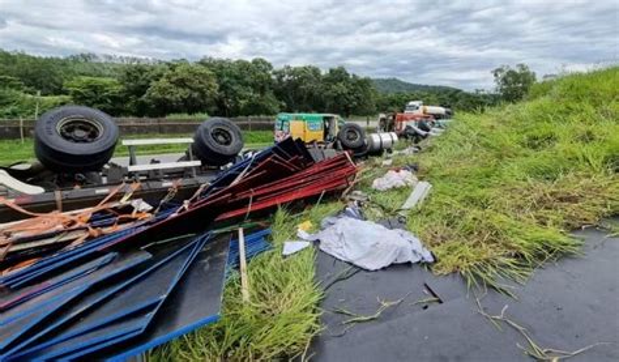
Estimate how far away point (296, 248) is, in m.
2.76
